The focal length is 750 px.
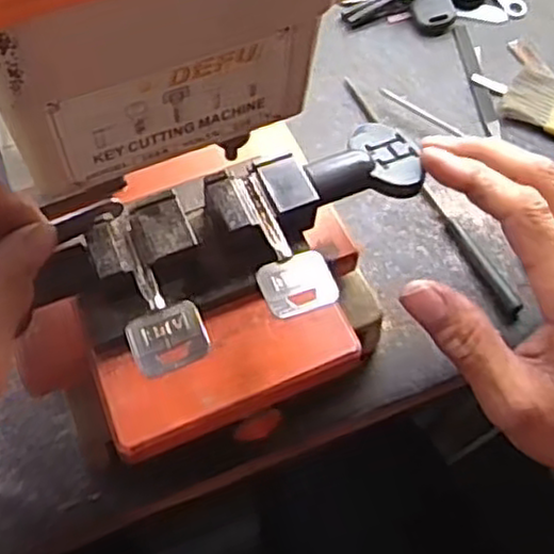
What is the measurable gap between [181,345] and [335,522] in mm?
391

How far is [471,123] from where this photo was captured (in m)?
0.467

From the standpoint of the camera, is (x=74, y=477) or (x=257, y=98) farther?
(x=74, y=477)

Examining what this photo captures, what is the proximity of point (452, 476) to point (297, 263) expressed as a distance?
336 millimetres

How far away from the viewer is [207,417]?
303 millimetres

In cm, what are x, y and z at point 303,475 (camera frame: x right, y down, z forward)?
(1.9, 15.4, 64.6)

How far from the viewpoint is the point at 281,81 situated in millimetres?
250

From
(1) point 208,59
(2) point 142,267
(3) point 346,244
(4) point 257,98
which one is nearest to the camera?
(1) point 208,59

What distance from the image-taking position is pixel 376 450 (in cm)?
61.4

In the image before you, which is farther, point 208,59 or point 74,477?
point 74,477

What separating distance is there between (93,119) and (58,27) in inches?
1.83

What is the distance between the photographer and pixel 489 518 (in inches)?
22.42

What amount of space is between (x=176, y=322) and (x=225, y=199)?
0.056 meters

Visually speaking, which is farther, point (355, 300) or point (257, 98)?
point (355, 300)

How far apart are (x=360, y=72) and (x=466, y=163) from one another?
18.5 cm

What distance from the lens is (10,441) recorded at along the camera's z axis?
37.0cm

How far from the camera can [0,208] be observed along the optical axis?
10.58 inches

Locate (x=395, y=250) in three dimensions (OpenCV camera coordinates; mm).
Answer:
(65, -17, 428)

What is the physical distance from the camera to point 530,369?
31.8 cm

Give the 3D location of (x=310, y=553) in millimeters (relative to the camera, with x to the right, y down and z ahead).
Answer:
(24, 211, 644)

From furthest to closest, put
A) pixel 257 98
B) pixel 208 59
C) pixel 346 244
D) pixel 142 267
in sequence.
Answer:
pixel 346 244
pixel 142 267
pixel 257 98
pixel 208 59

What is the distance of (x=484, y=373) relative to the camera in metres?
0.317

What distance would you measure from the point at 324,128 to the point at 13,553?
0.913 feet
